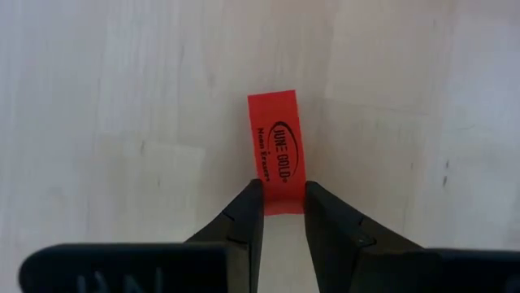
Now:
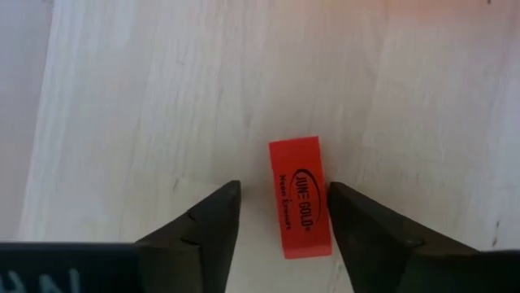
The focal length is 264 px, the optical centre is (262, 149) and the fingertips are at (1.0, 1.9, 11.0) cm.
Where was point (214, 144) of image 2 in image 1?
[179, 105]
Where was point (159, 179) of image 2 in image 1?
[127, 144]
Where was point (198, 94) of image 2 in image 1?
[158, 56]
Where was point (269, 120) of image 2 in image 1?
[233, 80]
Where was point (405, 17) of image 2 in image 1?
out of view
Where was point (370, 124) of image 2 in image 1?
[330, 78]
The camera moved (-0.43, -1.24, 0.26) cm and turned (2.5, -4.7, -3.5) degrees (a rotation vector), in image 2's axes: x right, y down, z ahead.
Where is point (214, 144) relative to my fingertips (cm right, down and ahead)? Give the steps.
In image 1: (179, 105)
Lens distortion: small
With the camera's turn undone = (179, 105) rotated by (-2.5, 4.7, 3.5) degrees = (205, 113)
Shift in y = 113 - 144 = -31 px
Pixels from centre = 113 - 149 = -36 px
Depth = (focal length * move down - pixels from centre * move ahead) / shift = (264 * (-1.24) - (-36) * 0.26) / (-31) = (-327.36 - (-9.36)) / (-31) = -318 / (-31) = 10.3 cm
Right of the camera = (x - centre x) * depth / focal length = (214 - 262) * 10.3 / 264 = -1.9 cm
Down from the camera = (y - centre y) * depth / focal length = (144 - 149) * 10.3 / 264 = -0.2 cm
Offset = (right, down, depth) - fingertips = (-1.9, -0.2, 10.3) - (1.0, 1.9, 11.0) = (-2.9, -2.1, -0.7) cm
If I closed now, would that point be between the fingertips? no
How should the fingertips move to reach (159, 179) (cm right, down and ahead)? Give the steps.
In image 1: (127, 144)
Lens distortion: small
With the camera's turn undone = (127, 144) rotated by (-2.5, 4.7, 3.5) degrees = (154, 148)
Shift in y = 148 - 179 = -31 px
Pixels from centre = 148 - 149 = -1 px
Depth = (focal length * move down - pixels from centre * move ahead) / shift = (264 * (-1.24) - (-1) * 0.26) / (-31) = (-327.36 - (-0.26)) / (-31) = -327.1 / (-31) = 10.6 cm
Right of the camera = (x - centre x) * depth / focal length = (159 - 262) * 10.6 / 264 = -4.1 cm
Down from the camera = (y - centre y) * depth / focal length = (179 - 149) * 10.6 / 264 = 1.2 cm
Offset = (right, down, depth) - fingertips = (-4.1, 1.2, 10.6) - (1.0, 1.9, 11.0) = (-5.1, -0.7, -0.4) cm
If I closed now, would that point be between the fingertips? no
